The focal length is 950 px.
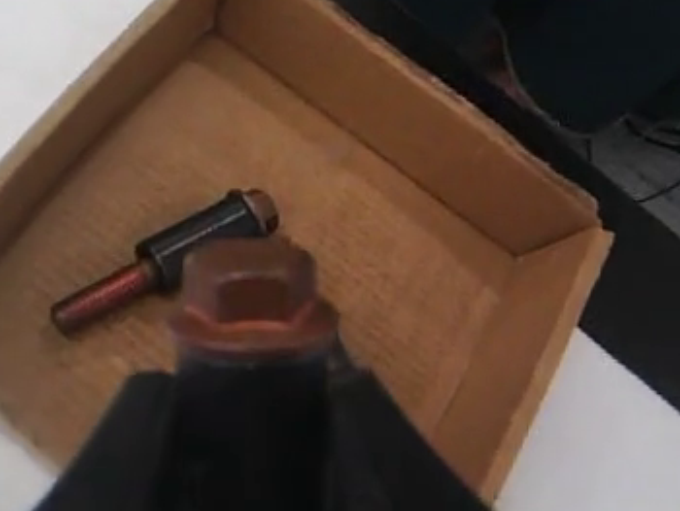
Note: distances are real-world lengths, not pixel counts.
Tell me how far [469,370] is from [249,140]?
0.338 feet

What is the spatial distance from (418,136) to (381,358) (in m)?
0.074

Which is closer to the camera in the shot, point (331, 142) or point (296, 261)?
point (296, 261)

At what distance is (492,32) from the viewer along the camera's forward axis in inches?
42.73

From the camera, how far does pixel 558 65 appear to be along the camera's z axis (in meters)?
1.045

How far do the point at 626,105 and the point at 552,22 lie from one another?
127 mm

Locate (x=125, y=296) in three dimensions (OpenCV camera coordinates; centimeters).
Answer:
(-6.2, 1.2, 27.3)

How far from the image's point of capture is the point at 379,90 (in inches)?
12.36

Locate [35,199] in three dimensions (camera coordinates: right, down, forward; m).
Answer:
(-0.090, -0.016, 0.273)

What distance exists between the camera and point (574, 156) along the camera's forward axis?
0.372 meters

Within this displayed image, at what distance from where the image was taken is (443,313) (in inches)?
12.64

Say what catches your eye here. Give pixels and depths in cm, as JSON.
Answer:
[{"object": "sleeved bolt", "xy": [245, 304], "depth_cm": 10.7}, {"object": "box", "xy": [401, 125], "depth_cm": 32.0}]

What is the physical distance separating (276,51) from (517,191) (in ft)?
0.305

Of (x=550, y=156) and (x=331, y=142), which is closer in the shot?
(x=331, y=142)

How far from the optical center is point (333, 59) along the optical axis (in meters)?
0.313

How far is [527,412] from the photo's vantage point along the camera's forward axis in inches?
10.81

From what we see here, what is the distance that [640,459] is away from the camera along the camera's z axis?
0.331 metres

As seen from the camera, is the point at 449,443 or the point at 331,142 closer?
the point at 449,443
